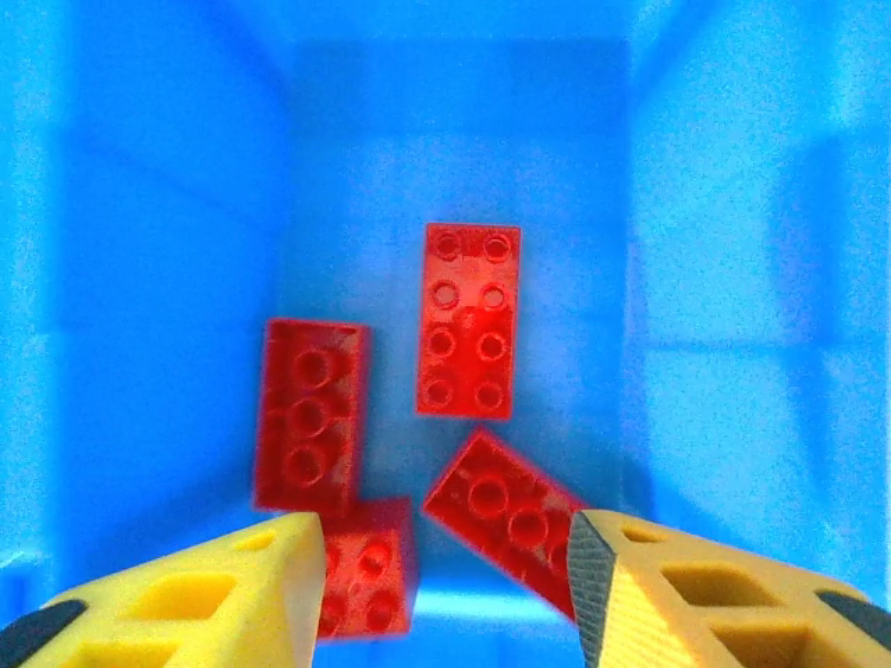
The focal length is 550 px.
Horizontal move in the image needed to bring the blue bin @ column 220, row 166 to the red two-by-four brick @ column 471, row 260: right.
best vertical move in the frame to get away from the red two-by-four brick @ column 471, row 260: down
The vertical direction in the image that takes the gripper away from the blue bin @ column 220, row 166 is down.
